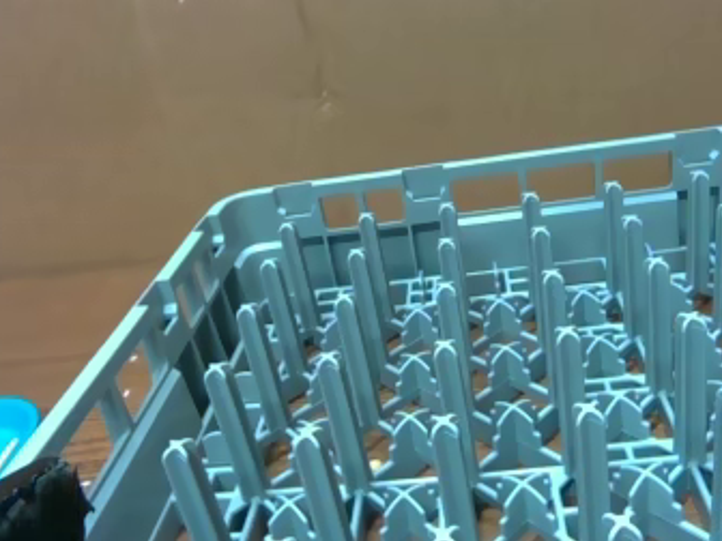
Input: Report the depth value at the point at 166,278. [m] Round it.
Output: approx. 0.40 meters
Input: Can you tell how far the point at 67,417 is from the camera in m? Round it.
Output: approx. 0.29 meters
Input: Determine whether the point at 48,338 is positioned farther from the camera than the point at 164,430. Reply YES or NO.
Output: YES
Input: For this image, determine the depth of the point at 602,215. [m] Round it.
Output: approx. 0.47 meters
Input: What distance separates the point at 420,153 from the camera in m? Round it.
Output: approx. 0.60 meters
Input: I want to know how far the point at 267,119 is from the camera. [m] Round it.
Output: approx. 0.61 meters
